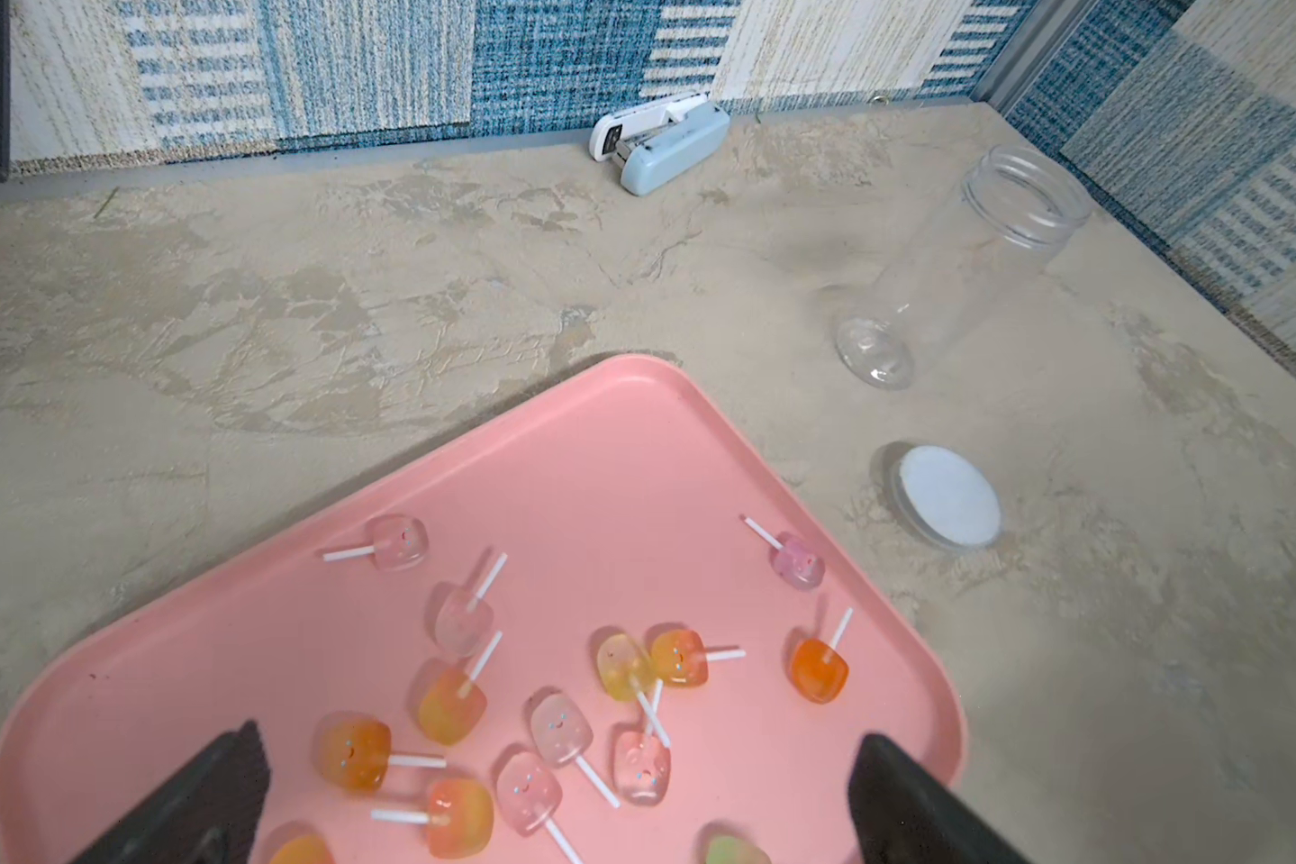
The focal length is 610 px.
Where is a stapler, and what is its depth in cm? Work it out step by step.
Pixel: (667, 133)
Edge pixels: (641, 105), (682, 170)
Size in the image = √((682 - 641)² + (170 - 105)²) = 77 px
Physical size ≈ 5.1 cm
Depth = focal length × physical size / size in the image = 610 × 5.1 / 77 = 40.4 cm
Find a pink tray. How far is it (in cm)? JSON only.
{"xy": [613, 478], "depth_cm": 28.6}
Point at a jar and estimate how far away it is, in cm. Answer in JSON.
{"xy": [997, 231], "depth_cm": 28.1}
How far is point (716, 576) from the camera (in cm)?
26.9
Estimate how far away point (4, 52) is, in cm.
24.2
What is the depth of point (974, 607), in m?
0.289
